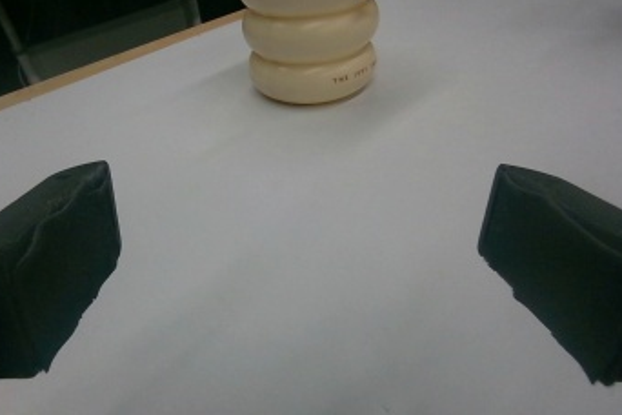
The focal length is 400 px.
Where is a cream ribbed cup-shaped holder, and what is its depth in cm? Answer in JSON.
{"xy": [310, 24], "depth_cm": 26.7}
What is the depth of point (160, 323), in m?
0.172
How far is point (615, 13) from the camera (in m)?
0.399
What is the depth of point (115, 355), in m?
0.162
